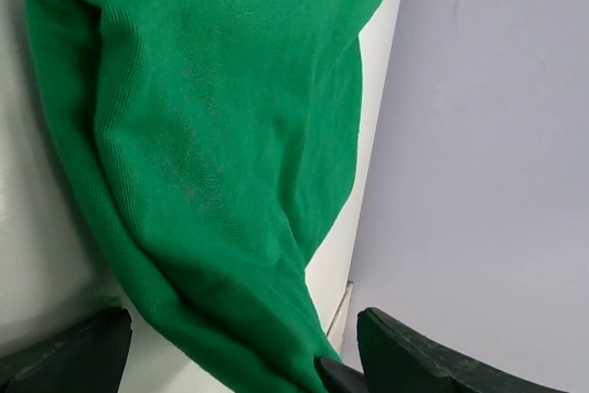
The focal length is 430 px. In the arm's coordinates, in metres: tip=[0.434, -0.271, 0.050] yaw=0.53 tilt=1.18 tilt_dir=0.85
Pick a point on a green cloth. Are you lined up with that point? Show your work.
Green cloth: at (202, 108)
Spot straight below the gripper: (236, 308)
Offset right in the picture ≈ 0.014 m (measured parallel to the ground, though from here the point appears left of the landing spot)
Offset up in the picture ≈ 0.063 m
Picture right, in the arm's axes = (cos(yaw), sin(yaw)) = (cos(0.53), sin(0.53)) = (0.863, 0.506)
Picture up, in the arm's axes = (-sin(yaw), cos(yaw)) = (-0.506, 0.863)
Move = offset right * picture right + offset up * picture up = 0.014 * (0.863, 0.506) + 0.063 * (-0.506, 0.863) = (-0.020, 0.061) m
Goal = tip + move = (0.434, -0.271) + (-0.020, 0.061) = (0.414, -0.210) m
Length of the move = sqrt((-0.020)^2 + 0.061^2) = 0.064 m
Lined up (within 0.02 m)? 0.064 >= 0.02, so no
